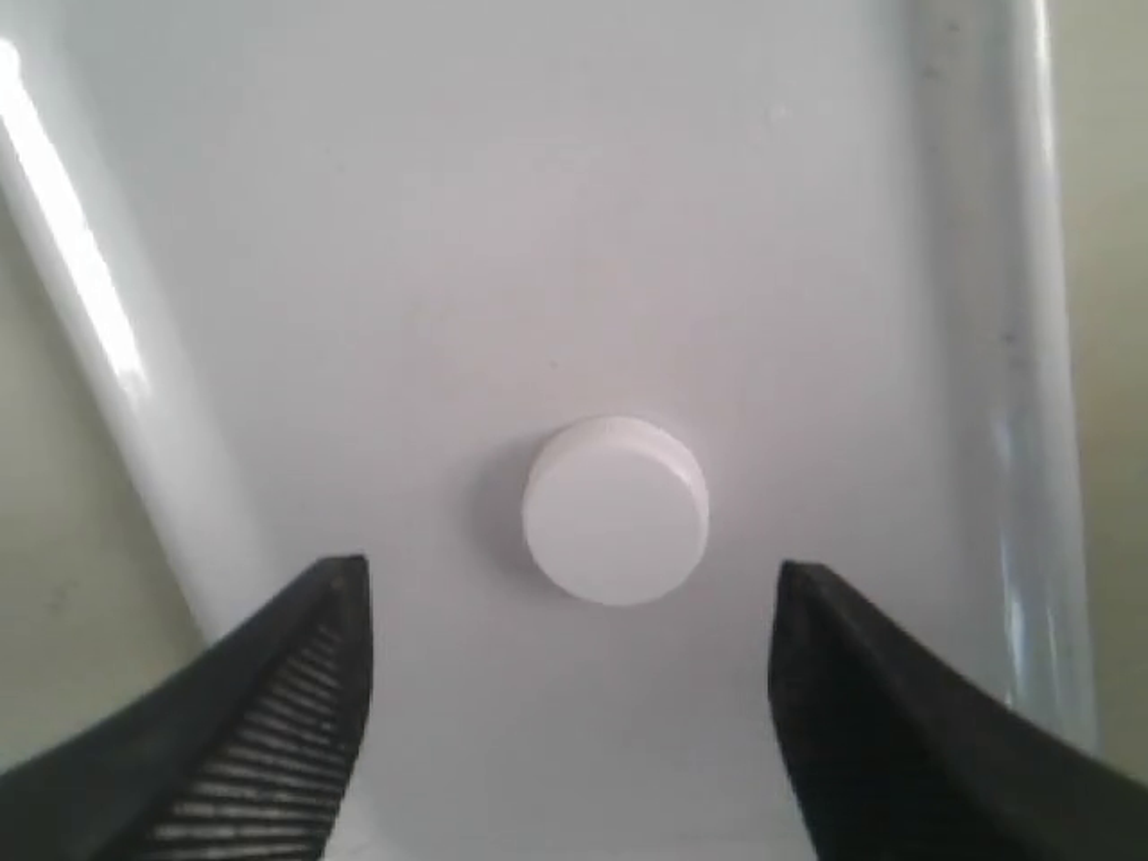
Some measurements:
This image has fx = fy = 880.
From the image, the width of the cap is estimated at 39 mm.
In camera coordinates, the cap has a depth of 181 mm.
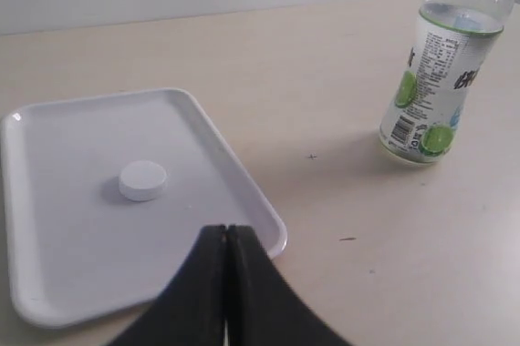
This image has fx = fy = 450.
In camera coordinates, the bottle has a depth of 396 mm.
